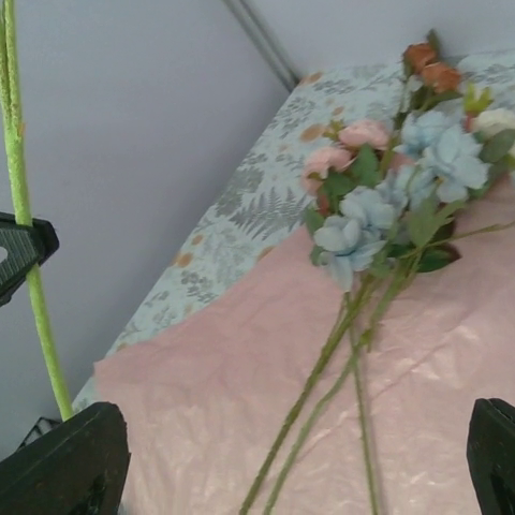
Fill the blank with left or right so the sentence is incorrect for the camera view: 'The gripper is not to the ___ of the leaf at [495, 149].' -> left
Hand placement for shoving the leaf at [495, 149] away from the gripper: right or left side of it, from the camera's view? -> left
